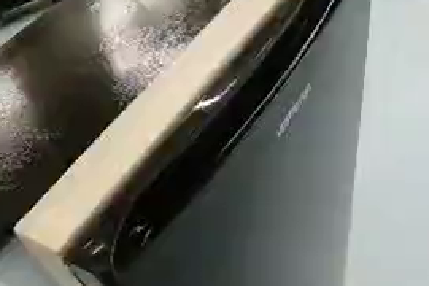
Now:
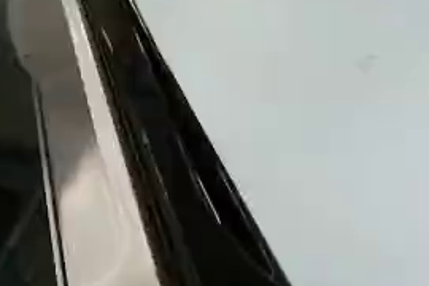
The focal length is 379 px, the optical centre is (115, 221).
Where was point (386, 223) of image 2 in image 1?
out of view
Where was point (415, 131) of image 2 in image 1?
out of view
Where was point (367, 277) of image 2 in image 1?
out of view
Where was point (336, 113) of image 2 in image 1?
out of view
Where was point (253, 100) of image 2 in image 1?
out of view
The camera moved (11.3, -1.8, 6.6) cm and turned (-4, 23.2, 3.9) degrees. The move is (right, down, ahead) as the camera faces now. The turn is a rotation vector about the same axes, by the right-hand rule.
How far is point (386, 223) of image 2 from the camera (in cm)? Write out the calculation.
Match in image 1: out of view, so can't triangulate
Estimated depth: about 103.8 cm
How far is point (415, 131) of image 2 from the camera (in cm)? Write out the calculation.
Match in image 1: out of view, so can't triangulate
Estimated depth: about 123.1 cm
